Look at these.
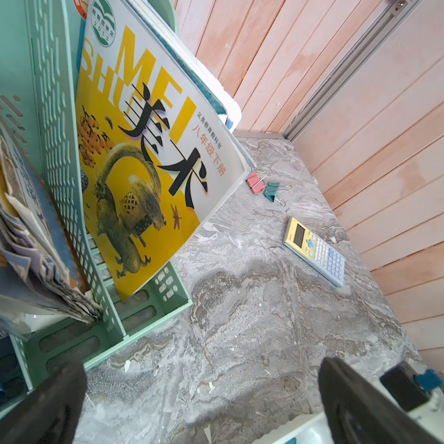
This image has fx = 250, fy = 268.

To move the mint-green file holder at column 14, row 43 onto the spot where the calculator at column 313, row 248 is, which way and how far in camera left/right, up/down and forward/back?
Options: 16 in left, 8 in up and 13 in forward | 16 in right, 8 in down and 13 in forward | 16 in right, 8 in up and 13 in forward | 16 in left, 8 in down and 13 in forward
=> 16 in right, 8 in down and 13 in forward
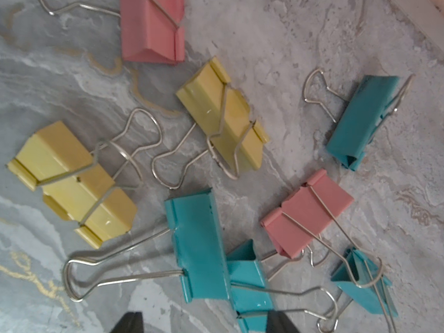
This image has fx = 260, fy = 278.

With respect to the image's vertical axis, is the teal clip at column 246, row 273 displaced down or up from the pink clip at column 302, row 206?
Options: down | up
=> down
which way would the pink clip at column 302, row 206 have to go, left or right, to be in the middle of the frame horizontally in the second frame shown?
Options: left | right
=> left
